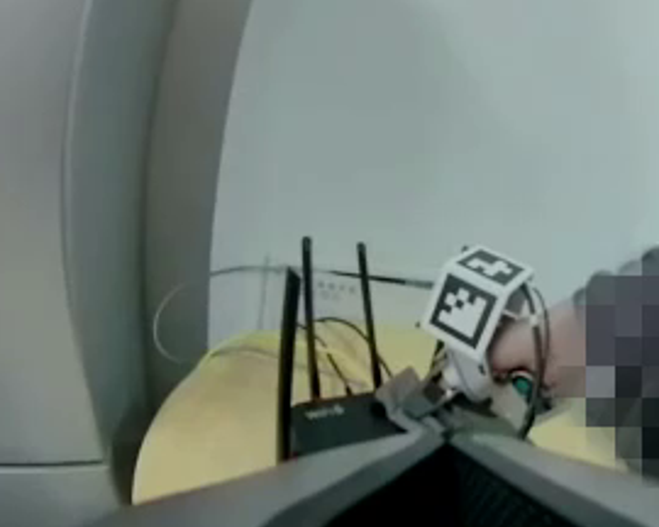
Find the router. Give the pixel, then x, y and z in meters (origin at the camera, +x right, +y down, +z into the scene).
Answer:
(338, 423), at (0.004, 0.166, 0.371)

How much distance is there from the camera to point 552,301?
706mm

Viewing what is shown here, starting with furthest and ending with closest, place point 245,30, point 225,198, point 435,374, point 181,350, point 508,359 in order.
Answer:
1. point 181,350
2. point 225,198
3. point 245,30
4. point 435,374
5. point 508,359

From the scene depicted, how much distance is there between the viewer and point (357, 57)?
52.2 centimetres

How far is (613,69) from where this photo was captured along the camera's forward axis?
52.3 cm

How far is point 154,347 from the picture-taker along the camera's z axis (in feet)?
2.905

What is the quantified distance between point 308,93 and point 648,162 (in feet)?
2.402

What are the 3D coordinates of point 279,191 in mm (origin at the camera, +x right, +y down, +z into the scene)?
(-81, -114, 597)

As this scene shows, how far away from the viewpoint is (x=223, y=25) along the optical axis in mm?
658

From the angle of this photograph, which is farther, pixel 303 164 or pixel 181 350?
pixel 181 350

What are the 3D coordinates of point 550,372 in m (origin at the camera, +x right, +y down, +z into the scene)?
(0.174, 0.091, 0.254)

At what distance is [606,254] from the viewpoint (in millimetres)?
675

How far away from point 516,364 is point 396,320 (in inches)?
15.88

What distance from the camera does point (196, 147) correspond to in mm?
741

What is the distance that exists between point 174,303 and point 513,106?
0.817 m

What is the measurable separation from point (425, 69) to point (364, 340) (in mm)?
454

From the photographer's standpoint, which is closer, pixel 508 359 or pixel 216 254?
pixel 508 359

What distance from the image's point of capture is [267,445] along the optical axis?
1.274ft
